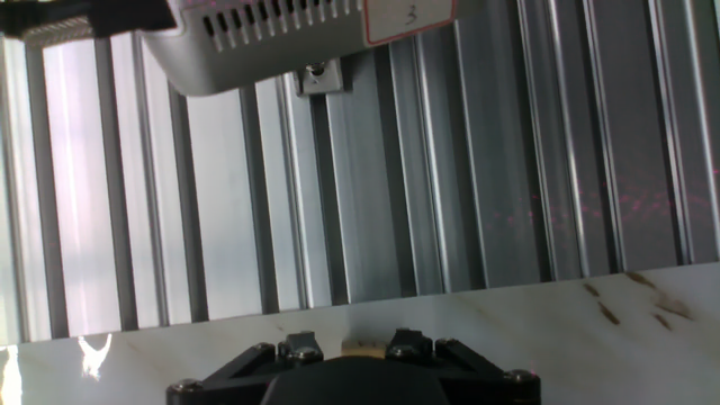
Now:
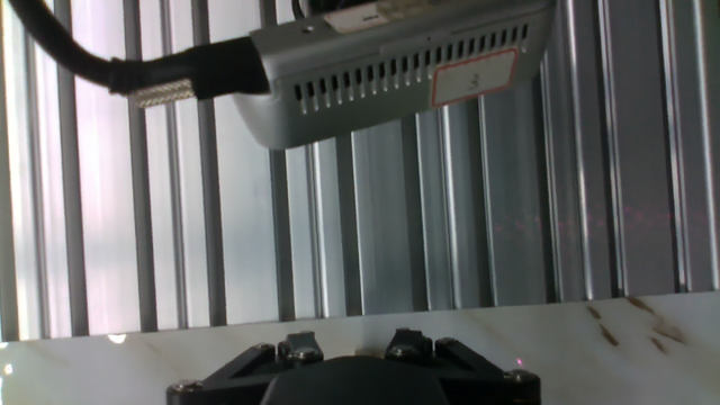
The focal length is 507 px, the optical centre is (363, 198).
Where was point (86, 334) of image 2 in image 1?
[66, 336]
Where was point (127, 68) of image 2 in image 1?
[21, 9]
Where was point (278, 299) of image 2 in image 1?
[261, 293]
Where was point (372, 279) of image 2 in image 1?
[357, 266]
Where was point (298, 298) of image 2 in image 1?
[282, 291]
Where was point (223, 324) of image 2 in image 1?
[205, 320]
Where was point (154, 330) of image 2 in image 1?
[135, 328]
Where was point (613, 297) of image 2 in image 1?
[611, 273]
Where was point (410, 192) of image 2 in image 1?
[391, 174]
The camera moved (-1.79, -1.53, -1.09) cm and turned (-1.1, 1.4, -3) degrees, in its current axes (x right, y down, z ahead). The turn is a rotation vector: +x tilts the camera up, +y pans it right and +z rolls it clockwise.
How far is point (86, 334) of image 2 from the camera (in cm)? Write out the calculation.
Match in image 1: (66, 336)
Lens distortion: small
With the camera's turn undone = (66, 336) rotated by (1.1, -1.4, 3) degrees = (44, 311)
Parallax in x = 44 - 86 = -42 px
Pixels from centre = 44 - 363 = -319 px
Depth = (focal length × move right - pixels from centre × move ahead) / parallax = (507 × (-1.79) - (-319) × (-1.09)) / (-42) = (-907.53 - 347.71) / (-42) = -1255.24 / (-42) = 29.9 cm
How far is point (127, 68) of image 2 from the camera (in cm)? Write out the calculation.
Match in image 1: (21, 9)
Lens distortion: small
With the camera's turn undone = (21, 9) rotated by (1.1, -1.4, 3) degrees = (11, -24)
Parallax in x = 11 - 127 = -116 px
Pixels from centre = 11 - 363 = -352 px
Depth = (focal length × move right - pixels from centre × move ahead) / parallax = (507 × (-1.79) - (-352) × (-1.09)) / (-116) = (-907.53 - 383.68) / (-116) = -1291.21 / (-116) = 11.1 cm
